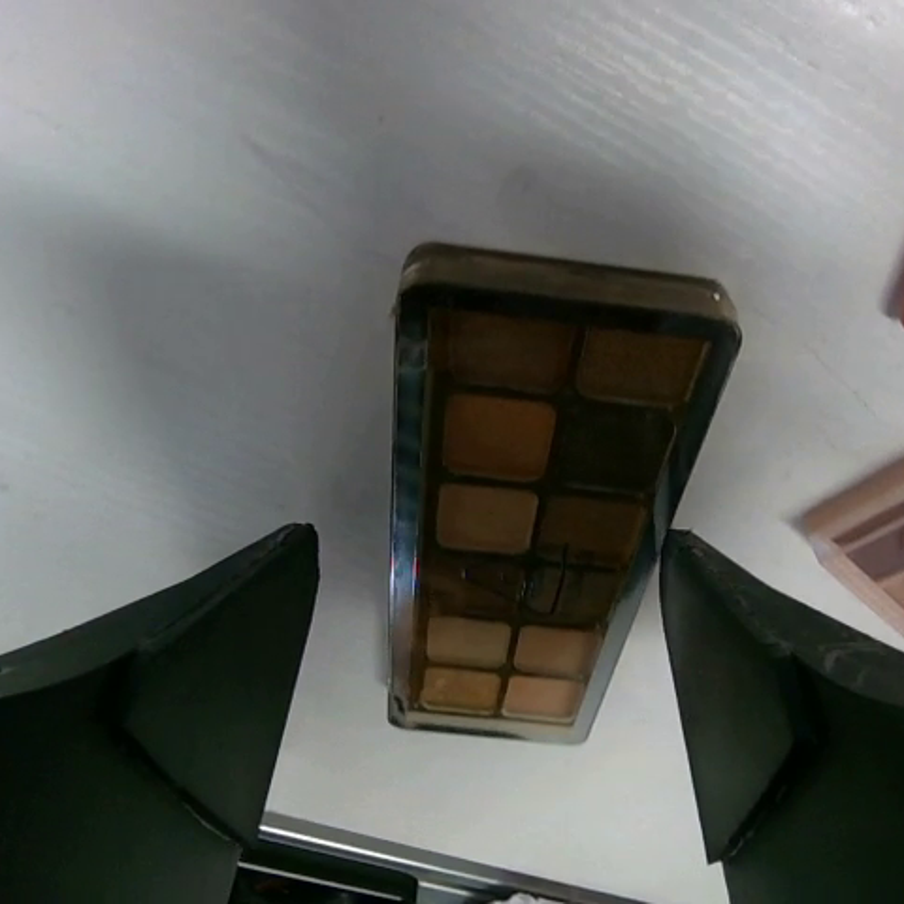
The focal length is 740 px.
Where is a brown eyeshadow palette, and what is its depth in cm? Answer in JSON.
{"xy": [554, 492], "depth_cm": 13.7}
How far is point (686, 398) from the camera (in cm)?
12.0
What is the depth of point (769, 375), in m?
0.126
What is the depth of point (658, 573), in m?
0.161
